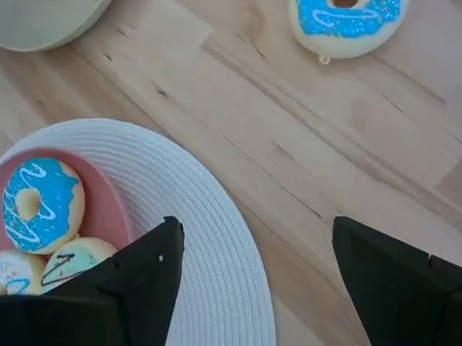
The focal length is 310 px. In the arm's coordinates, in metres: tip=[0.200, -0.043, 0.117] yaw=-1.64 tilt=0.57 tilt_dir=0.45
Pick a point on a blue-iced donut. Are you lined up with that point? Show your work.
Blue-iced donut: pixel (42, 206)
Spot straight below the gripper: (296, 222)
Gap right in the image ≈ -0.199 m
Gap up in the image ≈ 0.012 m
Image right, in the arm's axes = (cos(yaw), sin(yaw)) = (cos(-1.64), sin(-1.64)) = (-0.069, -0.998)
Image up, in the arm's axes = (-sin(yaw), cos(yaw)) = (0.998, -0.069)
Move = gap right * image right + gap up * image up = -0.199 * (-0.069, -0.998) + 0.012 * (0.998, -0.069) = (0.026, 0.198) m
Goal = tip + move = (0.200, -0.043) + (0.026, 0.198) = (0.226, 0.155) m
Length of the move = sqrt(0.026^2 + 0.198^2) = 0.200 m
Lined up (within 0.02 m)? 0.200 >= 0.02, so no
